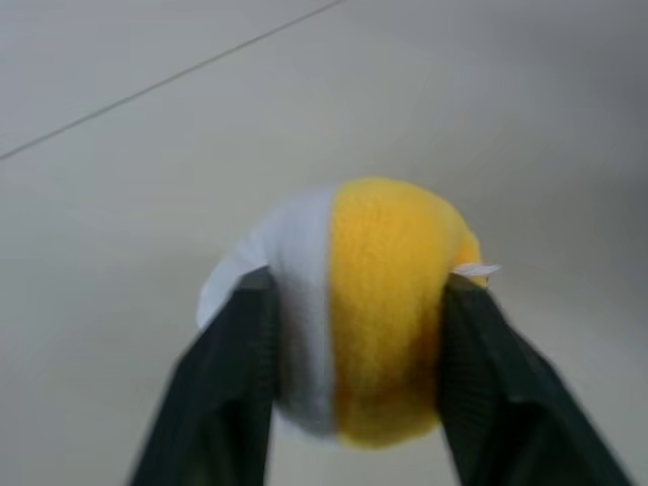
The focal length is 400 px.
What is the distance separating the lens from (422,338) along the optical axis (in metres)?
0.08

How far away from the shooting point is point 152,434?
6.0 centimetres

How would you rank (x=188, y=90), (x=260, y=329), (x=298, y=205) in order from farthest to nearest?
(x=188, y=90)
(x=298, y=205)
(x=260, y=329)

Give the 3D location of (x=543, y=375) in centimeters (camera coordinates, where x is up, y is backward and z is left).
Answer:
(-2.2, -6.6, -3.7)

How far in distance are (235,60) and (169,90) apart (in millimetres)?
44

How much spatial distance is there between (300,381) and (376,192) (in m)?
0.04

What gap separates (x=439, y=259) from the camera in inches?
3.19

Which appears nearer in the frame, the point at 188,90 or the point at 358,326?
the point at 358,326

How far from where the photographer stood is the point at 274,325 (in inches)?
2.99

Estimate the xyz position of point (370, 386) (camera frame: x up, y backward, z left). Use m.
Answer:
(-0.027, -0.076, -0.009)

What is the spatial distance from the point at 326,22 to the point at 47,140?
0.19 meters

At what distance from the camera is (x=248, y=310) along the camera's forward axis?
6.9 centimetres

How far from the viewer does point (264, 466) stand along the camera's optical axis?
68 mm

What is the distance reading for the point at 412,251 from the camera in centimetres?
7.9

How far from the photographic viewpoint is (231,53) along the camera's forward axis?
0.24m

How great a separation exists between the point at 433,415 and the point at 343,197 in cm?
4.8

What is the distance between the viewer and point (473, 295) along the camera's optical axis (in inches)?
2.86

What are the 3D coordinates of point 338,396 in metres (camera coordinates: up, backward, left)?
(-0.030, -0.078, -0.003)

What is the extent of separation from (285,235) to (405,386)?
3.9cm

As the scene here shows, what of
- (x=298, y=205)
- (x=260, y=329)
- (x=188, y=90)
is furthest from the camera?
(x=188, y=90)

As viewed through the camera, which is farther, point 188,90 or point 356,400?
point 188,90

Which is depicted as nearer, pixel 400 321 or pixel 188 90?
pixel 400 321
